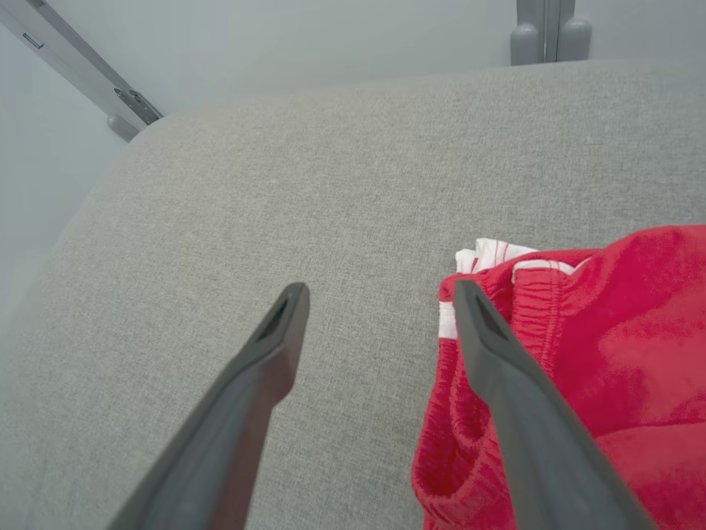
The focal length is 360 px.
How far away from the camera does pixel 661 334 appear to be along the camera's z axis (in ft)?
0.42

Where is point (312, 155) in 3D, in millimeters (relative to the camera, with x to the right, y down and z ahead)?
(-35, -97, 322)

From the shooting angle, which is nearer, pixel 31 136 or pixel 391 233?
pixel 391 233

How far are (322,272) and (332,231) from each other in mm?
34

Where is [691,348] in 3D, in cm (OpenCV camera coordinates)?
(12.0, 3.0, 12.1)

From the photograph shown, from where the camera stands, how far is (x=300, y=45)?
67.4 cm

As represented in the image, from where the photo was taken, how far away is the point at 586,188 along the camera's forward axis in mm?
209

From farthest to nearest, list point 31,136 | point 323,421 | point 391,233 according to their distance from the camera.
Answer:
1. point 31,136
2. point 391,233
3. point 323,421

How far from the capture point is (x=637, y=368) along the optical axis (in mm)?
125

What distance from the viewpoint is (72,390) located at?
1.021ft

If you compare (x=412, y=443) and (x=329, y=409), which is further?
(x=329, y=409)

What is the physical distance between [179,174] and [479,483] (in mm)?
399

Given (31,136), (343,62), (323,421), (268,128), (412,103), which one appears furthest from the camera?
(31,136)

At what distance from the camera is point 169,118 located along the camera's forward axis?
0.51m

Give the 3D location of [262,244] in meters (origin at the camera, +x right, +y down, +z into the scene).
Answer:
(-0.071, -0.016, 0.290)

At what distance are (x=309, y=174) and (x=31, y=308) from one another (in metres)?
0.36

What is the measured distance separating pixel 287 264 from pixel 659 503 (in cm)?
23.0

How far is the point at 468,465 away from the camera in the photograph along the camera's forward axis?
14.3 centimetres

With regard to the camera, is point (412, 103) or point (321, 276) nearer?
point (321, 276)

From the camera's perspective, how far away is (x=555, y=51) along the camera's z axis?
51.2 centimetres

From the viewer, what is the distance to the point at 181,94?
36.65 inches

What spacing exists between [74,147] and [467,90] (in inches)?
36.51

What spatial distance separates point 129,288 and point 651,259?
378 mm
